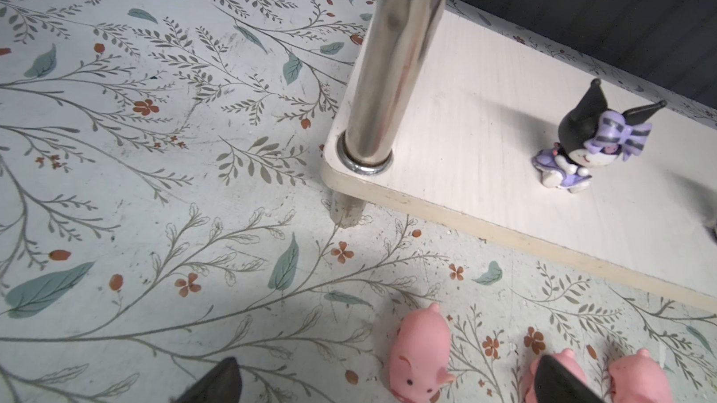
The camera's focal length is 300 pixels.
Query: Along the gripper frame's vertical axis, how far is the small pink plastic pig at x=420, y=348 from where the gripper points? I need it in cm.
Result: 5 cm down.
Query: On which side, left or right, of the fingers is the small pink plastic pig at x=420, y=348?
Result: Right.
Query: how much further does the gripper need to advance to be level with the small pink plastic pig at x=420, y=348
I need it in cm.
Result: 5 cm.
